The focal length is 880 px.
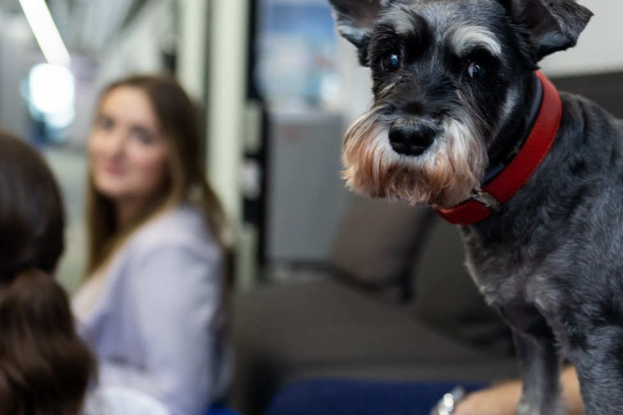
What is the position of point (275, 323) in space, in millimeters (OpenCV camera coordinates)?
(-139, 442, 3330)

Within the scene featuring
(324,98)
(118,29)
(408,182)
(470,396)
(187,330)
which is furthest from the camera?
(118,29)

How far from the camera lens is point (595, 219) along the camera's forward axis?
101 cm

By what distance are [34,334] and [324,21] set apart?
569 cm

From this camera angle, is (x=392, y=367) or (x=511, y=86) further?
(x=392, y=367)

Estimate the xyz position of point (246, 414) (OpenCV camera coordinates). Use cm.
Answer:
(-23, 75, 315)

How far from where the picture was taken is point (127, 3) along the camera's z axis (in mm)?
21923

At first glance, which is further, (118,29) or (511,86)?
(118,29)

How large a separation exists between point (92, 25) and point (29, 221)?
27475mm

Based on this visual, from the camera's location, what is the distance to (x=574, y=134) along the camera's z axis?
105 centimetres

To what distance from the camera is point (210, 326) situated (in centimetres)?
236

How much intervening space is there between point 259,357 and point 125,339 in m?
0.71

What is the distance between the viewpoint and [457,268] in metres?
3.07

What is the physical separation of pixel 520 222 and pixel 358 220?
317cm

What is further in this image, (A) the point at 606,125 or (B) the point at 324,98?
(B) the point at 324,98

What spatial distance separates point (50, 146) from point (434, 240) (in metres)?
27.9

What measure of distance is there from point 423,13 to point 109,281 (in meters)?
1.56

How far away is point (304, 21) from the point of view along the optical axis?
22.4ft

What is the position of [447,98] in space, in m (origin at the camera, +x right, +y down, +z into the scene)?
(0.15, -0.12, 1.00)

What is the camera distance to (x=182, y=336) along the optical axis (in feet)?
7.42

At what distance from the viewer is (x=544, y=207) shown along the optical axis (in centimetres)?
102

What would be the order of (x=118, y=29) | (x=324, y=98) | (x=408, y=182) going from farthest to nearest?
(x=118, y=29)
(x=324, y=98)
(x=408, y=182)

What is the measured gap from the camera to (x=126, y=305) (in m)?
2.40
